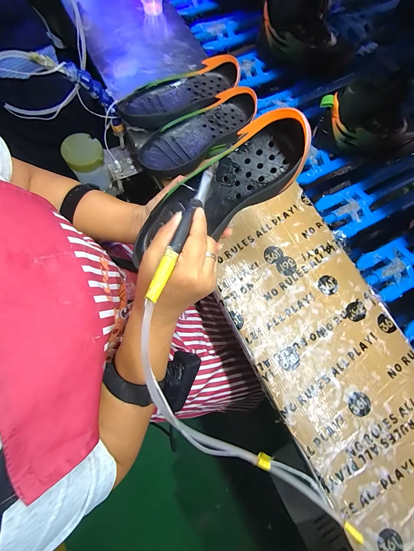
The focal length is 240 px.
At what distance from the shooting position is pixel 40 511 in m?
0.174

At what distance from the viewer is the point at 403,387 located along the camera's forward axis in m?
0.361

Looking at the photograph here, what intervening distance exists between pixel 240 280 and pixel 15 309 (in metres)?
0.300

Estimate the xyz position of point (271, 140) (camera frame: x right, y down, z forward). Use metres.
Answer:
(0.078, -0.163, 0.285)

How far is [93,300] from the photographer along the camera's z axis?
0.233m

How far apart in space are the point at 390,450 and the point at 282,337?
21.3cm

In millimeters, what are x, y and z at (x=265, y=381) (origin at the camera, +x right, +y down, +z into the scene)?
(89, 162, 360)

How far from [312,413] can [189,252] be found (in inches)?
12.38

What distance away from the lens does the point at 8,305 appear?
0.578 ft

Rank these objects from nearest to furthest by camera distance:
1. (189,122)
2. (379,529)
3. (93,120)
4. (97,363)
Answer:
1. (97,363)
2. (379,529)
3. (189,122)
4. (93,120)

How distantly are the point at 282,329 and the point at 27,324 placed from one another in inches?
13.02

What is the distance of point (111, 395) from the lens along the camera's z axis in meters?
0.252

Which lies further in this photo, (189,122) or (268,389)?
(189,122)

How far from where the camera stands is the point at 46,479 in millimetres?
170

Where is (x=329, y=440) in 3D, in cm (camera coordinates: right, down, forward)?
(17.7, 23.9, 34.1)

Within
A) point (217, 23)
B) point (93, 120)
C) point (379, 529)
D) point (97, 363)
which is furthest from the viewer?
point (93, 120)

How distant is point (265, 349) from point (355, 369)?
0.140 m

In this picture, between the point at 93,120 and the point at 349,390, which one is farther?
the point at 93,120

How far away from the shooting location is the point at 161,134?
449mm

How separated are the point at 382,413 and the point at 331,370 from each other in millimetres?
90

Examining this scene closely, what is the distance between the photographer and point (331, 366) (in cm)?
36.7

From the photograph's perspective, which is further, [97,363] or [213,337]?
[213,337]

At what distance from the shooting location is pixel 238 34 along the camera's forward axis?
606 mm
